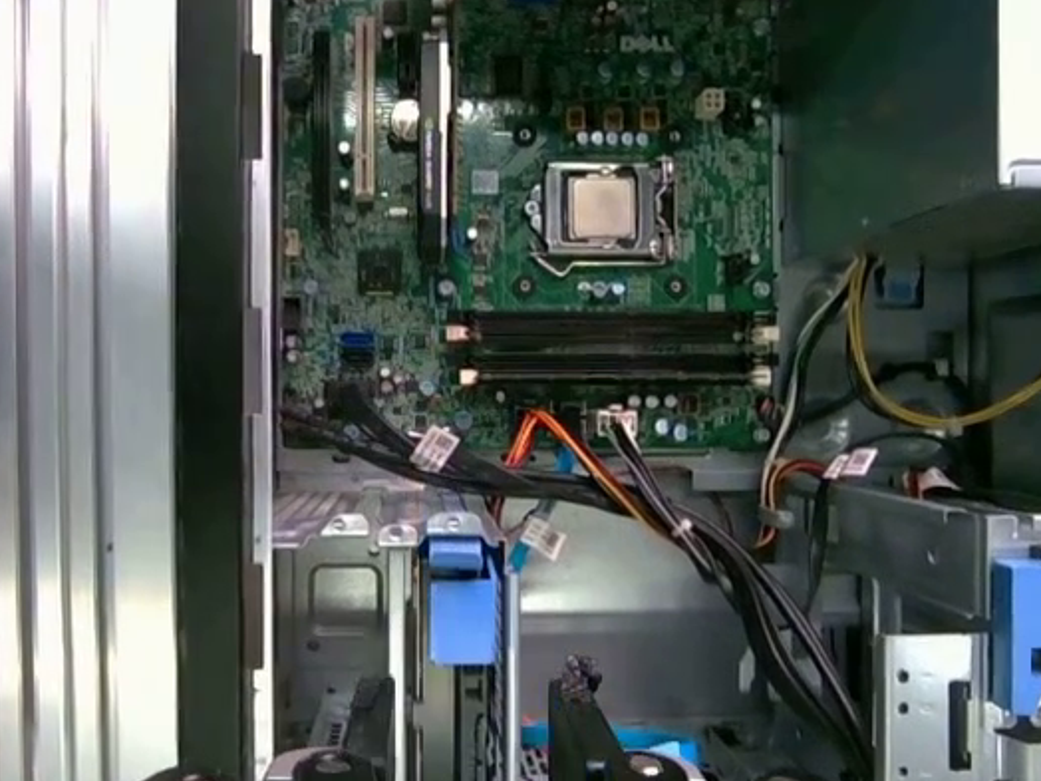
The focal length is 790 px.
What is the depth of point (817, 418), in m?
0.395
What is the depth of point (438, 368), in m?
0.384
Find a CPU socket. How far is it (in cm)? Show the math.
Position in the image: (606, 211)
Edges: (541, 211), (672, 211)
Span in the image = 672 − 541 = 131 px
True span ≈ 6.6 cm
Distance = focal length × true span / span in the image = 790 × 6.6 / 131 = 39.8 cm
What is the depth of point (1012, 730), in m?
0.246
